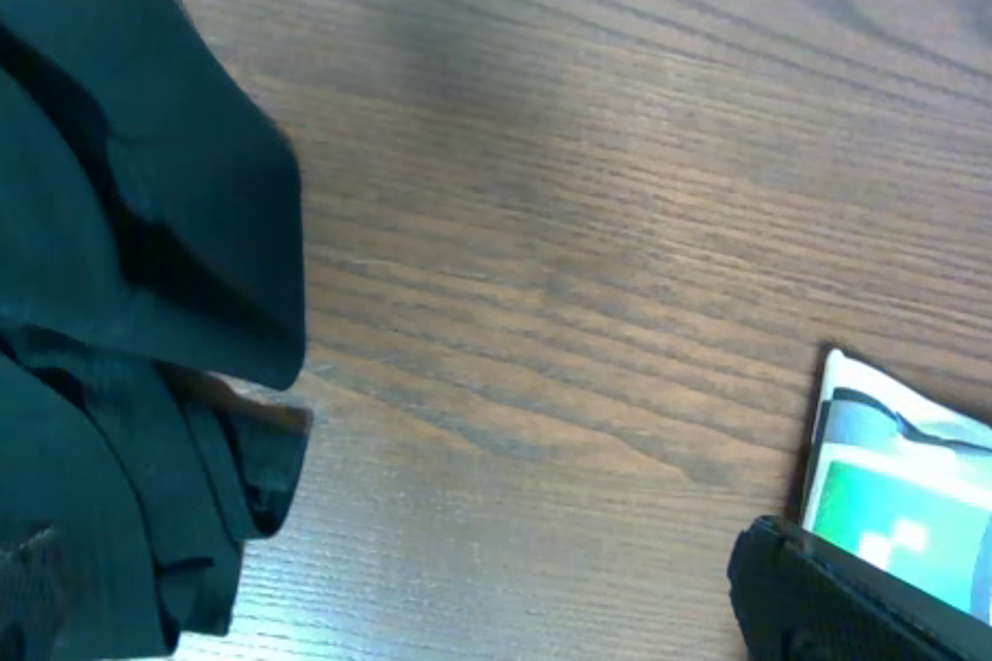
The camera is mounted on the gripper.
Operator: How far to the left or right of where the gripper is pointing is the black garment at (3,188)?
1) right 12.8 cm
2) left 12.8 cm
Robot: 2) left 12.8 cm
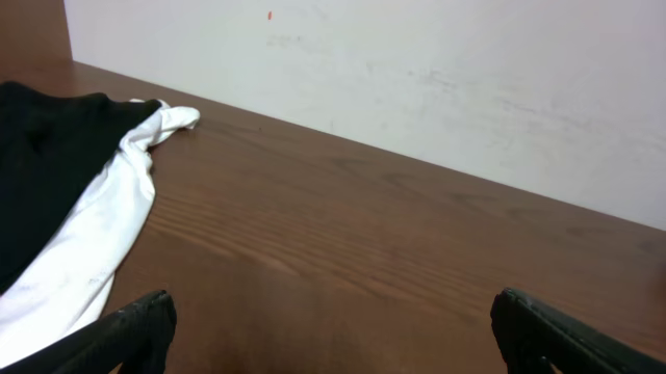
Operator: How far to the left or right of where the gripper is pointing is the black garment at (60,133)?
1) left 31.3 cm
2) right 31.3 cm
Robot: 1) left 31.3 cm
